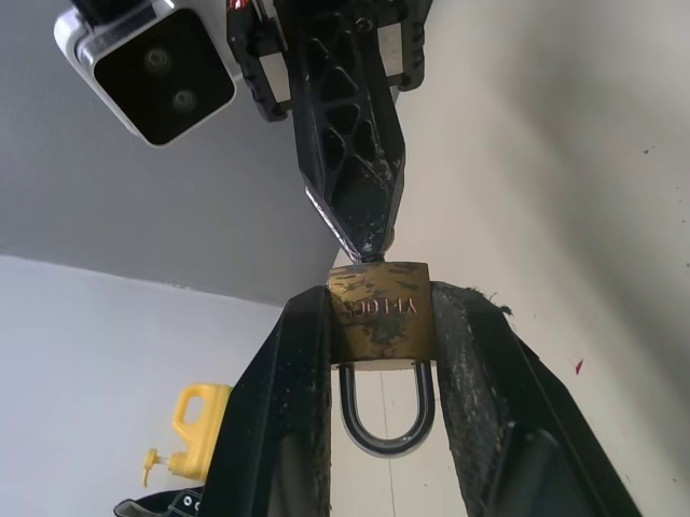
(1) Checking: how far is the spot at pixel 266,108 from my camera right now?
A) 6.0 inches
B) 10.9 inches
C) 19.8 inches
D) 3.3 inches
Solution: A) 6.0 inches
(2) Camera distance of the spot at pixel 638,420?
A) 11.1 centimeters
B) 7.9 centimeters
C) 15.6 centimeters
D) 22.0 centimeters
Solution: C) 15.6 centimeters
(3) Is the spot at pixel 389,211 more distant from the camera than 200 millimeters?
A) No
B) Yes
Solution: A) No
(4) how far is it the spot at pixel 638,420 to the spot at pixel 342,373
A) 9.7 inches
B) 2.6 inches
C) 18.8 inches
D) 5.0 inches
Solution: D) 5.0 inches
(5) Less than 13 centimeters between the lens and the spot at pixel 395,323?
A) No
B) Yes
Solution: B) Yes
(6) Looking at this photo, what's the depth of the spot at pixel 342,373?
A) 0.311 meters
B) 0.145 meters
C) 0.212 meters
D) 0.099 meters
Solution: D) 0.099 meters
